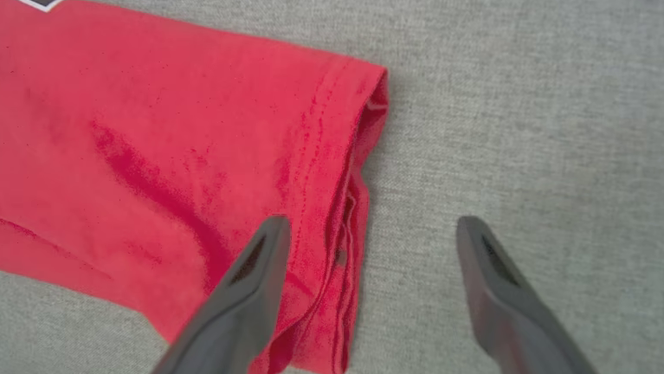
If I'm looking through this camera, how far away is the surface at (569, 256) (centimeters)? About 13 cm.
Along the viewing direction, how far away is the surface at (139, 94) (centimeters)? About 17 cm.
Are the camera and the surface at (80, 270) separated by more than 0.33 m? No.
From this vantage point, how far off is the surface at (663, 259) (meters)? About 0.12 m.
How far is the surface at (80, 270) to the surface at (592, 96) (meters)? About 0.21 m.
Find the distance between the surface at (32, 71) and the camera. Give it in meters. About 0.19 m.
